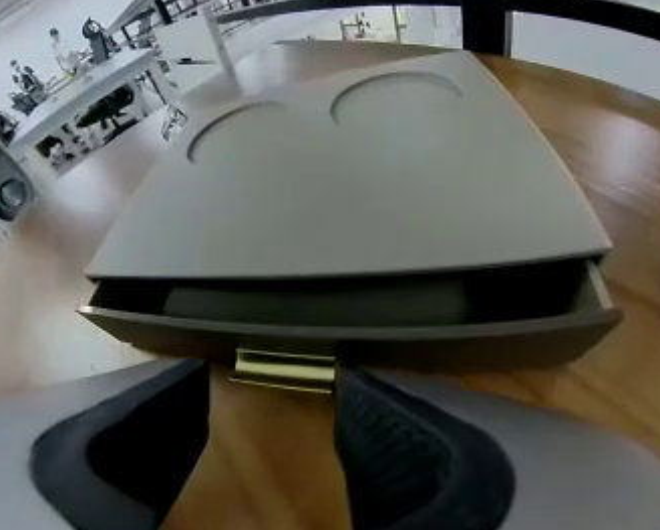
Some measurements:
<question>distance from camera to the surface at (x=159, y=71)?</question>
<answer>About 109 cm from the camera.</answer>
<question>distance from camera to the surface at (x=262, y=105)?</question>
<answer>About 21 cm from the camera.</answer>
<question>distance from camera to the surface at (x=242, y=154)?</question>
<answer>About 17 cm from the camera.</answer>
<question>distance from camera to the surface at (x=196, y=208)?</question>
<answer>About 15 cm from the camera.</answer>
